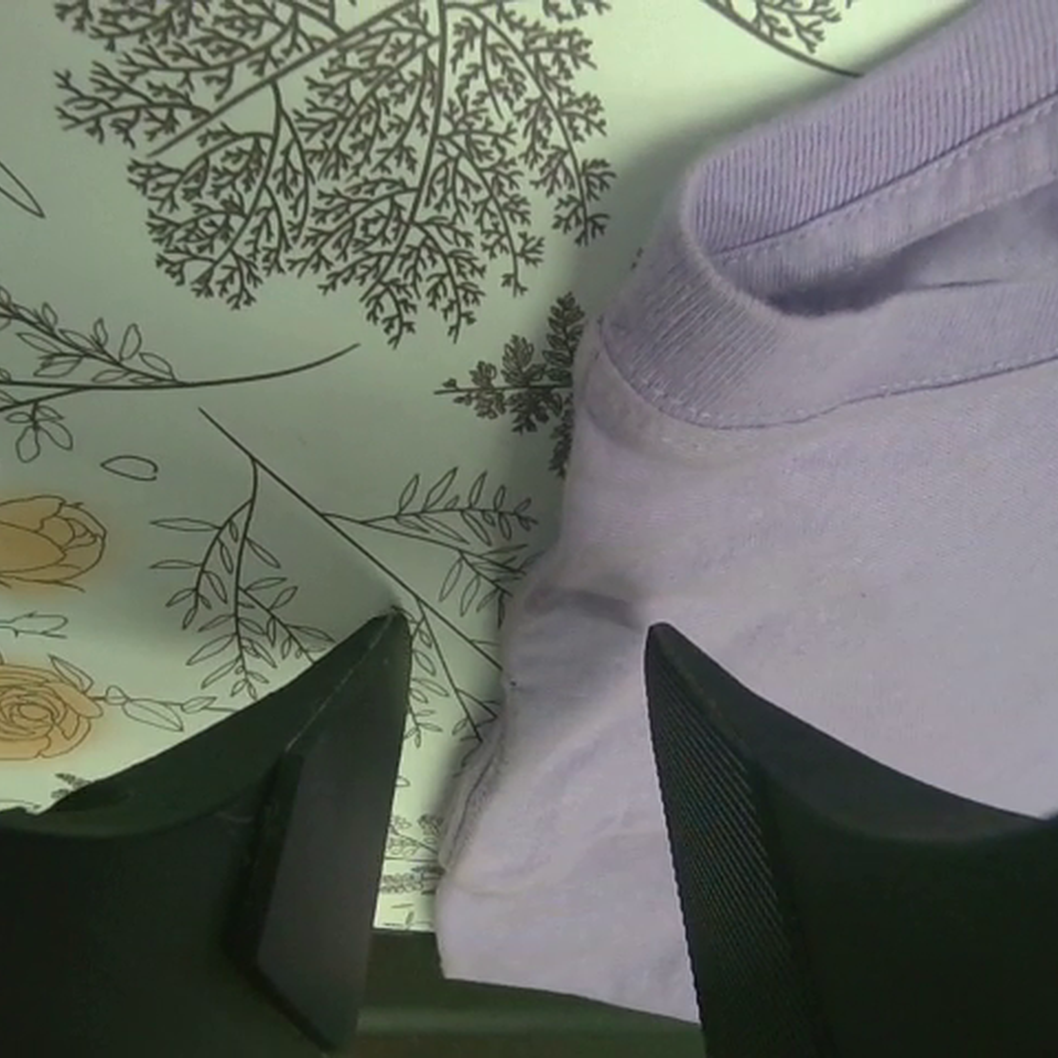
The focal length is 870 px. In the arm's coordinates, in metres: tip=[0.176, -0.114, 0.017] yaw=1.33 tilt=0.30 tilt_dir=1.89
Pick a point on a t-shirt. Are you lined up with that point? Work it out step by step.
T-shirt: at (913, 380)
Going straight down, the gripper lands at: (518, 637)
Gap right in the image ≈ 0.061 m
Gap up in the image ≈ 0.045 m
Image right, in the arm's axes = (cos(yaw), sin(yaw)) = (cos(1.33), sin(1.33)) = (0.238, 0.971)
Image up, in the arm's axes = (-sin(yaw), cos(yaw)) = (-0.971, 0.238)
Move = gap right · image right + gap up · image up = 0.061 · (0.238, 0.971) + 0.045 · (-0.971, 0.238) = (-0.029, 0.070) m
Target = tip + move = (0.176, -0.114) + (-0.029, 0.070) = (0.147, -0.044) m
Length of the move = √((-0.029)² + 0.070²) = 0.076 m
Lined up (within 0.02 m)? 0.076 ≥ 0.02, so no
